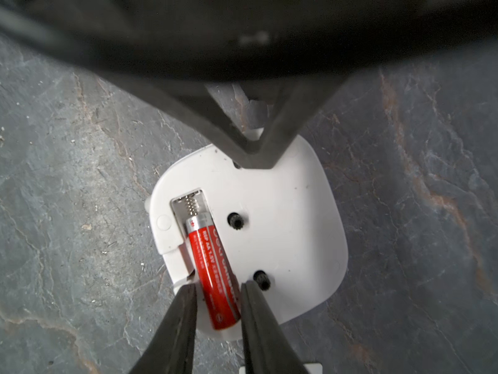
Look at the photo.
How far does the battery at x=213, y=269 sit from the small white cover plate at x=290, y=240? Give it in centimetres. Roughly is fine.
It's about 4 centimetres.
